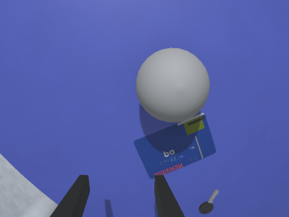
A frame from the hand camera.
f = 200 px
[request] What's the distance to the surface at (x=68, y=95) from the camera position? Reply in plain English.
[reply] Looking through the camera, the surface at (x=68, y=95) is about 0.214 meters away.
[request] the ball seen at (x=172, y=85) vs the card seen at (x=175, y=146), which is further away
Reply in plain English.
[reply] As for the ball seen at (x=172, y=85) and the card seen at (x=175, y=146), the farther away is the card.
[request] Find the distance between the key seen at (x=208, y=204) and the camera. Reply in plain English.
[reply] The key seen at (x=208, y=204) lies at roughly 0.245 meters from the camera.
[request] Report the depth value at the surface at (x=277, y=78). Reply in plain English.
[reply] The camera's distance to the surface at (x=277, y=78) comes out to 0.218 meters.
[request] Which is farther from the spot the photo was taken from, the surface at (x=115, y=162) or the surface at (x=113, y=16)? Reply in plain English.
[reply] Given the surface at (x=115, y=162) and the surface at (x=113, y=16), the farther one from the lens is the surface at (x=115, y=162).
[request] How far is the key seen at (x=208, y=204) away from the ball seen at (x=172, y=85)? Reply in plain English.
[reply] Measured point to point, the key seen at (x=208, y=204) and the ball seen at (x=172, y=85) are 0.186 meters apart.
